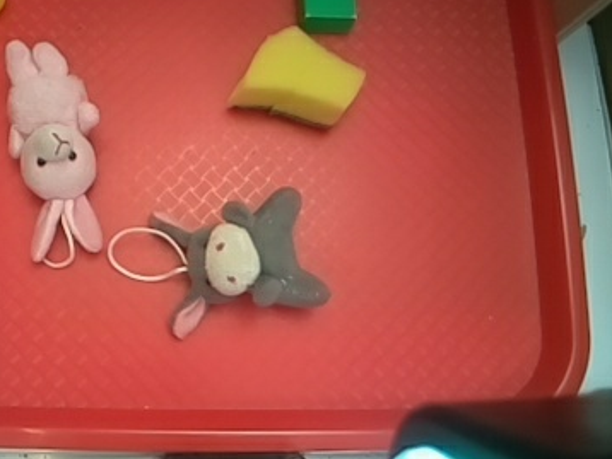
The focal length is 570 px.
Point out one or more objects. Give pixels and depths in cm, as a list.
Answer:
- pink plush rabbit (52, 144): 25.8 cm
- yellow wedge sponge (296, 79): 30.0 cm
- grey plush mouse (241, 258): 26.4 cm
- red tray (553, 186): 33.6 cm

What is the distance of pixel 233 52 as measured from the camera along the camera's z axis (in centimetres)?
32.2

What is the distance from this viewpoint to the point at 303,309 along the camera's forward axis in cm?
30.1

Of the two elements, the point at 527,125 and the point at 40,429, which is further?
the point at 527,125

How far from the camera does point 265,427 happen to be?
276mm

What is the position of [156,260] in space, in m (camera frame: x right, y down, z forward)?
(-0.077, 0.016, 0.288)

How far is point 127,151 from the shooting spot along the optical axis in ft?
0.976

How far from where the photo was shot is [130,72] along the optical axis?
307mm

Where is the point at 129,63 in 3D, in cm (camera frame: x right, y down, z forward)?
(-9.7, -9.4, 30.8)

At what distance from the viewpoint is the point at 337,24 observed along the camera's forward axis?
332 mm

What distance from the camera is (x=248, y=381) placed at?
0.290 m

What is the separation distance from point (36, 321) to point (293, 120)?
17.7 cm

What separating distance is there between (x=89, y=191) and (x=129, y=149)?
0.105 feet

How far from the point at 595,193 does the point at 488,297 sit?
0.094 meters

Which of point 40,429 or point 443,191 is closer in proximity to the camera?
point 40,429

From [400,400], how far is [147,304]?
14.2 cm

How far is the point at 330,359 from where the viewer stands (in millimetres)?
301

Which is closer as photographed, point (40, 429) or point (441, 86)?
point (40, 429)
